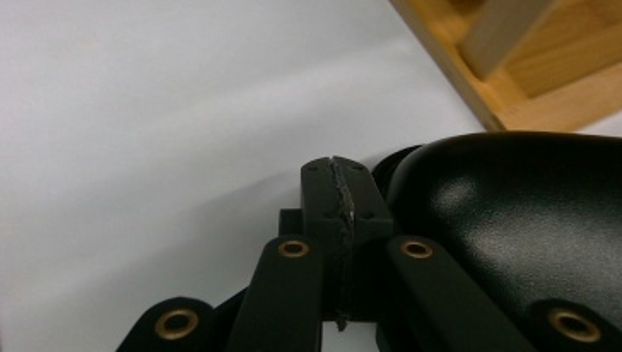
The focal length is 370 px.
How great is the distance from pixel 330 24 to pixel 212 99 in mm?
70

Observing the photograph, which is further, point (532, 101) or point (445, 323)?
point (532, 101)

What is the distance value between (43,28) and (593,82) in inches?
10.06

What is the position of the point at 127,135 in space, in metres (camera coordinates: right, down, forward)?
(-0.076, -0.017, 0.150)

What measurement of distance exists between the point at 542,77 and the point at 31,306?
8.95 inches

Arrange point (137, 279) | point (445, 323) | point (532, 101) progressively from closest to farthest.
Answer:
point (445, 323)
point (137, 279)
point (532, 101)

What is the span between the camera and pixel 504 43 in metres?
0.145

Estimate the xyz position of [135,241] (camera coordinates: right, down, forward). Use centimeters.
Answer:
(-6.5, 2.4, 13.5)

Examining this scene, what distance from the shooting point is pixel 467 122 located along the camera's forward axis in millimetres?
165

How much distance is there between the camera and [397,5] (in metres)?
0.186

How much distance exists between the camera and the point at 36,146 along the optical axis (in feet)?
0.476

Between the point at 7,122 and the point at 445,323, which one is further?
the point at 7,122

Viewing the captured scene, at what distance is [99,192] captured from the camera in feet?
0.461

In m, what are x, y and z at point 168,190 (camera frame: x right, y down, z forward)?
(-0.056, 0.006, 0.143)

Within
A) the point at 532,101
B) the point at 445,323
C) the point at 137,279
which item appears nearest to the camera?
the point at 445,323

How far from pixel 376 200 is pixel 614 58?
0.569 ft

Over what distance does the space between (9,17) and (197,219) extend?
138 mm

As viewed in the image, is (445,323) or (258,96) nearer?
(445,323)

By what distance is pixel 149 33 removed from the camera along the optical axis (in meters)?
0.170

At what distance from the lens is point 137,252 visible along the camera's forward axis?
0.134 meters

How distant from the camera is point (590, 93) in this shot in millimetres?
168

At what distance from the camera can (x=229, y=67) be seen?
16.6cm

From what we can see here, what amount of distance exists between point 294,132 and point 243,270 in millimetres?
60
